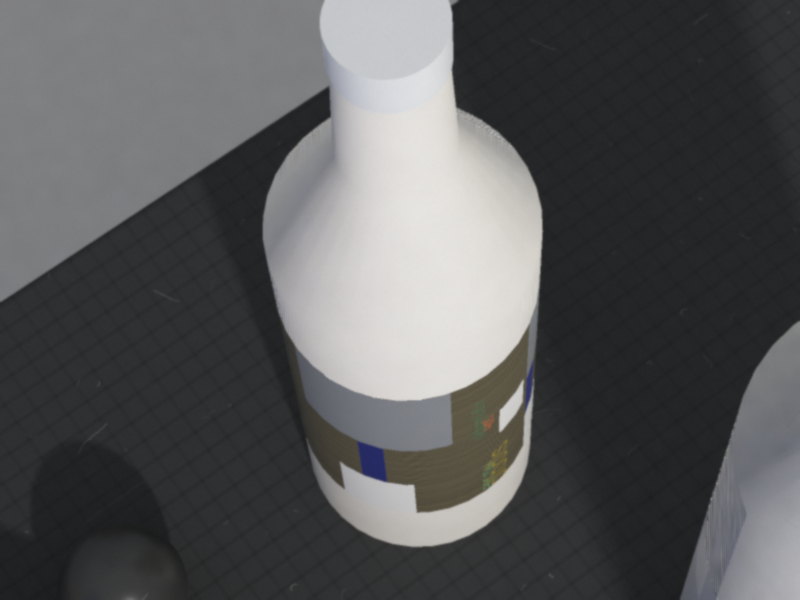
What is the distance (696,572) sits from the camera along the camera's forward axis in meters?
0.66

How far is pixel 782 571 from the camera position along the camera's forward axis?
0.55 m

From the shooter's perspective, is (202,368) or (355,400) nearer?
(355,400)

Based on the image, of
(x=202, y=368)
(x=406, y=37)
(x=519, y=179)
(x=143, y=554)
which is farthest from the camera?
(x=202, y=368)

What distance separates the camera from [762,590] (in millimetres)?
576

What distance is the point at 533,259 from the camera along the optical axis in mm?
631

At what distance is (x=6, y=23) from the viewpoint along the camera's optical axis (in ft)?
5.18

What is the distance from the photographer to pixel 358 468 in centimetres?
72.9

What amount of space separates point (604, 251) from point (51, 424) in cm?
20.4

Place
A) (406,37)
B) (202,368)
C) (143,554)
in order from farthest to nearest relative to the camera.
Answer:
1. (202,368)
2. (143,554)
3. (406,37)

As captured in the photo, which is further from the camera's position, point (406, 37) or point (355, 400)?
point (355, 400)

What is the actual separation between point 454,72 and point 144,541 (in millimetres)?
217

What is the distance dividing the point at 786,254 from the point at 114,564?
26.2 centimetres

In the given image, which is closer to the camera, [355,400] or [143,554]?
[355,400]

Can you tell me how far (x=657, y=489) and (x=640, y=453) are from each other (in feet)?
0.05

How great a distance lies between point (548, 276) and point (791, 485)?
29.7 centimetres

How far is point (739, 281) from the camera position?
0.83 metres

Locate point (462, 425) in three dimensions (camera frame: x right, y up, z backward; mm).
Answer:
(18, -37, -687)

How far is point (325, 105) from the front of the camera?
0.86 m

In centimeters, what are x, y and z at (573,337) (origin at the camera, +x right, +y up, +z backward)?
(6.1, -1.3, -82.2)

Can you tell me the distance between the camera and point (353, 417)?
0.68 m

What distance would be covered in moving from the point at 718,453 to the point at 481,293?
215 mm

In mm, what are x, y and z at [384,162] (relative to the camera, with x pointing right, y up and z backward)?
(-4, 33, -565)
